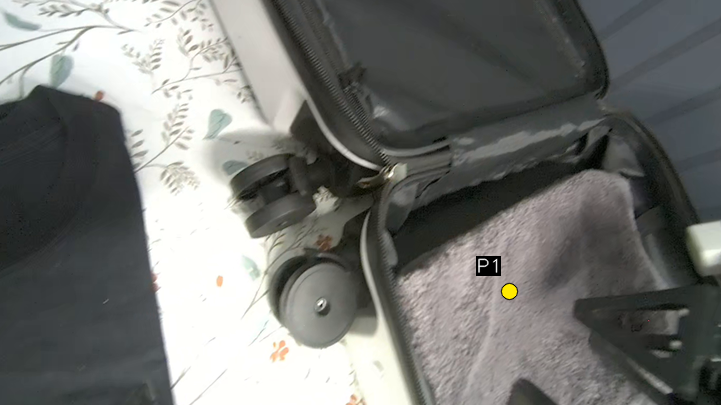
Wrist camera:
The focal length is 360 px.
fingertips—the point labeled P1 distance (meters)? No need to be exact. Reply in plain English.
Around 0.25 metres to the point labeled P1.
